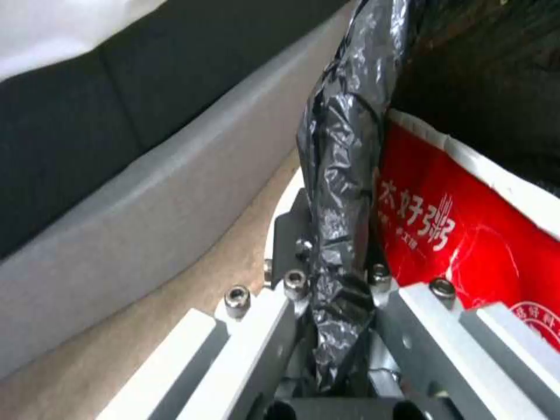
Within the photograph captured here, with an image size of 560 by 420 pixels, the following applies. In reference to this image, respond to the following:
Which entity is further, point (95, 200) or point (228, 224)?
point (228, 224)

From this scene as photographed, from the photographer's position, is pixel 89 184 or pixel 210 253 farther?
pixel 210 253

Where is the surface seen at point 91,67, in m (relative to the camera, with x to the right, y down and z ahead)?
(-0.209, -0.123, 0.313)

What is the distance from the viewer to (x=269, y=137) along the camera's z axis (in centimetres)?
53.7

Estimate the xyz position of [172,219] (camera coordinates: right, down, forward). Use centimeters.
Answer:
(-16.1, 0.6, 43.2)

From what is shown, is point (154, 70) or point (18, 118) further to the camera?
point (154, 70)

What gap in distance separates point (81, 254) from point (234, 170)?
239 mm

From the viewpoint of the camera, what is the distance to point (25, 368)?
439 millimetres

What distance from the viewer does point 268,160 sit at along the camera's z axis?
22.22 inches

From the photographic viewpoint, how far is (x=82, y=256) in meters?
0.376

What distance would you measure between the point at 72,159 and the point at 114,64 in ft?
0.326

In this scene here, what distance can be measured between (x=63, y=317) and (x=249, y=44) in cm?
42.2

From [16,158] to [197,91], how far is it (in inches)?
8.63

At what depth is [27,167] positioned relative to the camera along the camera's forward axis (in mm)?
306

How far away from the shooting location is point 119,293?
0.448m

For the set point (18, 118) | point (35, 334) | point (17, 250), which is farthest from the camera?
point (35, 334)

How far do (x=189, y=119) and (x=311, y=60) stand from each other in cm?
27.2

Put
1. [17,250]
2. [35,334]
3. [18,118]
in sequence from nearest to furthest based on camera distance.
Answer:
[18,118] < [17,250] < [35,334]

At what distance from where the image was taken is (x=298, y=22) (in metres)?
0.516

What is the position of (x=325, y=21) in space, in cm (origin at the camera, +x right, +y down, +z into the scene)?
(9.7, -29.4, 57.5)

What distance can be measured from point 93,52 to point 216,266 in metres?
0.302

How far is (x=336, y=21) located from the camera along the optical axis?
1.969 ft

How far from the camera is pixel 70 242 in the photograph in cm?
35.9
